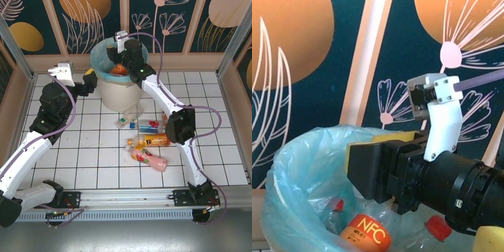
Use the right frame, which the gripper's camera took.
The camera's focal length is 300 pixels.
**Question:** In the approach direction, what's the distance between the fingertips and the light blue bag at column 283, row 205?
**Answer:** 13.8cm

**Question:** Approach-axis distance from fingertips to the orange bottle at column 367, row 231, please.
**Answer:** 20.8cm

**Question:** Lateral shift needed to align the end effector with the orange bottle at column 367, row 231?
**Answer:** 3.5cm to the right

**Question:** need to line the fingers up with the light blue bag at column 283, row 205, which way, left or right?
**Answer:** left

